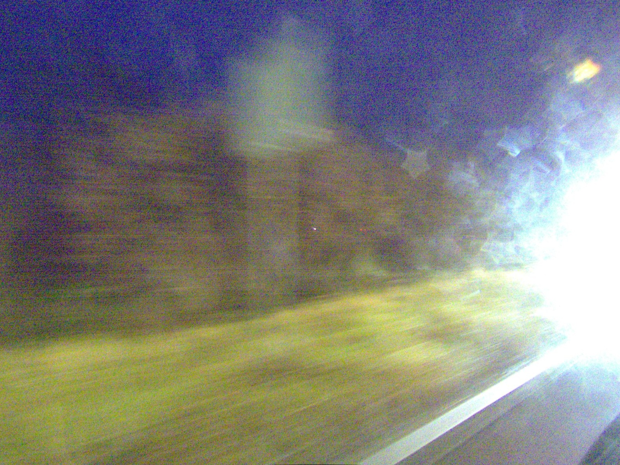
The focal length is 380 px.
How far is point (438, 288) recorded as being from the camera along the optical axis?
7.29 metres

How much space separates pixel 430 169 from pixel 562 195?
79.0 meters

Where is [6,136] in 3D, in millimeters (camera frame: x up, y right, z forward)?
(1465, -4822, 6197)

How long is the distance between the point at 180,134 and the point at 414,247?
389 inches

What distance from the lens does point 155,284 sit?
556 cm

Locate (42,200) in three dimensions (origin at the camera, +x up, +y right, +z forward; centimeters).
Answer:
(52, -449, 654)

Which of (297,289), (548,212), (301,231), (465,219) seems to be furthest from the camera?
(548,212)

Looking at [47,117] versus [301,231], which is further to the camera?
[301,231]

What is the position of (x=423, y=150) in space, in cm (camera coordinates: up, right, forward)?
(292, 423, 1419)

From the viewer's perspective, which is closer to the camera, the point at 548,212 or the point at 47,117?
the point at 47,117

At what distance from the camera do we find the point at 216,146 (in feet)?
31.7

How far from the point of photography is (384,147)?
1161cm

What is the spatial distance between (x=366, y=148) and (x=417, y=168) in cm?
208

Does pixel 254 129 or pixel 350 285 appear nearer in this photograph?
pixel 254 129

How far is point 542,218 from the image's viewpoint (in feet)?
242

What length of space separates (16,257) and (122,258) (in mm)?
3634

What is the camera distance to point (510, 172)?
1308 cm

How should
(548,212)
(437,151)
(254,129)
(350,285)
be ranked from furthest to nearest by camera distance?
1. (548,212)
2. (437,151)
3. (350,285)
4. (254,129)

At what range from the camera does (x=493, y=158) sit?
15308 mm

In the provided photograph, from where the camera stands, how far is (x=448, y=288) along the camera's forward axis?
7.44 m

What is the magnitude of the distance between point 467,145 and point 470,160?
1.63 metres

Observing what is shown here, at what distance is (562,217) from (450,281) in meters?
82.4

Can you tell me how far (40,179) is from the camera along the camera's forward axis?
21.9 ft
